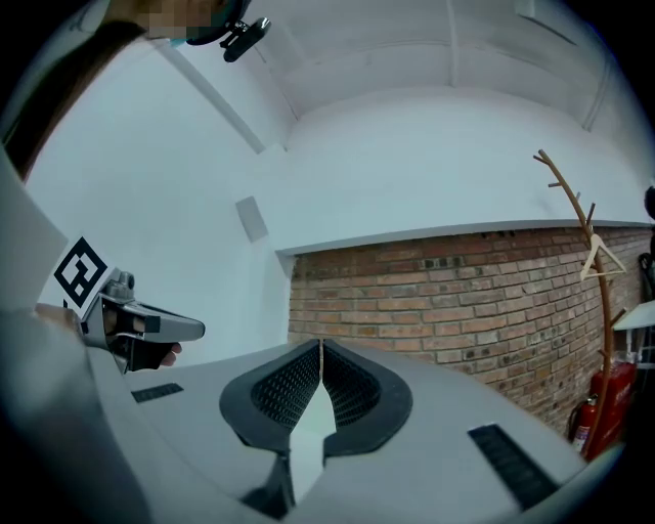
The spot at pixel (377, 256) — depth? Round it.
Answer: approximately 74 cm
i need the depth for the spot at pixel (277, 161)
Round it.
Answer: approximately 90 cm
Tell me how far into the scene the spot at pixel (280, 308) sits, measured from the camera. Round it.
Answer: approximately 78 cm
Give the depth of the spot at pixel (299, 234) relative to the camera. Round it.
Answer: approximately 77 cm
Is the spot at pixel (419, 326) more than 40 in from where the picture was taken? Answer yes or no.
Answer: no
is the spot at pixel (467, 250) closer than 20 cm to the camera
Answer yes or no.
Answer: no
